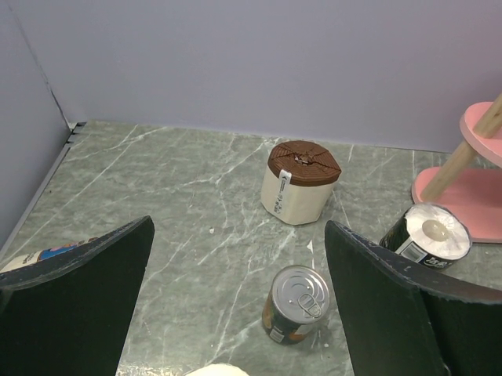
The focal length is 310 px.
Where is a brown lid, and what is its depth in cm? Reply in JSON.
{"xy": [312, 166], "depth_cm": 50.9}
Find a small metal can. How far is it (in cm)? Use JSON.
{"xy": [296, 303], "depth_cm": 37.0}
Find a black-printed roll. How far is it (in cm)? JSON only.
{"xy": [427, 235], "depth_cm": 45.5}
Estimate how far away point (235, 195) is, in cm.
60.4
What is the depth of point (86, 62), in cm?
60.0
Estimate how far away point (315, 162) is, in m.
0.52
